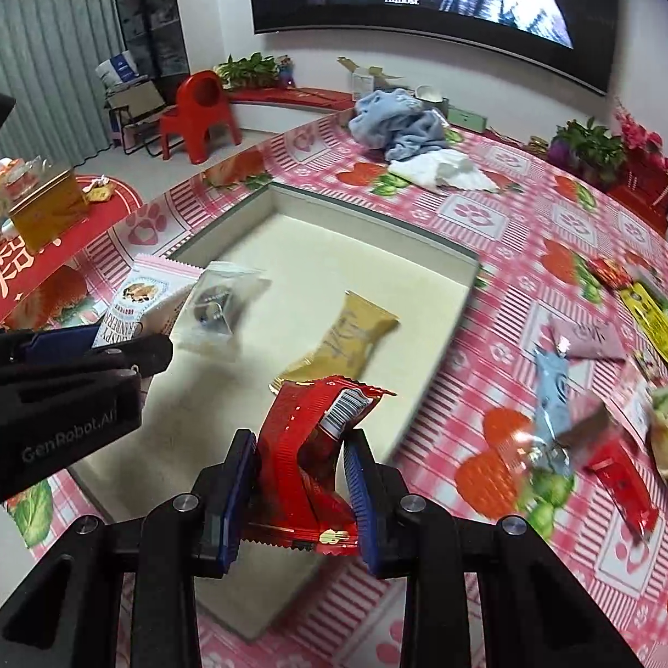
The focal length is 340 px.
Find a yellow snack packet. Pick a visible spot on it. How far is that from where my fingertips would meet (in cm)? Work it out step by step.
Where the fingertips would meet: pixel (303, 445), depth ~ 12.9 cm
Yellow snack packet: pixel (344, 351), depth ~ 20.6 cm
Forward = object depth - fingertip depth = 20.6 - 12.9 = 7.7 cm
Right of the fingertips ~ 2.6 cm
Down from the fingertips ~ -3.7 cm
Straight-line distance = sqrt(forward**2 + right**2 + down**2) = sqrt(7.7**2 + 2.6**2 + (-3.7)**2) = 8.9 cm
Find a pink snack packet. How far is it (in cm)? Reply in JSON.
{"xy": [578, 344], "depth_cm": 20.3}
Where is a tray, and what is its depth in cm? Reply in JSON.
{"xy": [316, 247], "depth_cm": 29.0}
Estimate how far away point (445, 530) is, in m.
0.064
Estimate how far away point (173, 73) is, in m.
1.720
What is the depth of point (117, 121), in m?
1.881
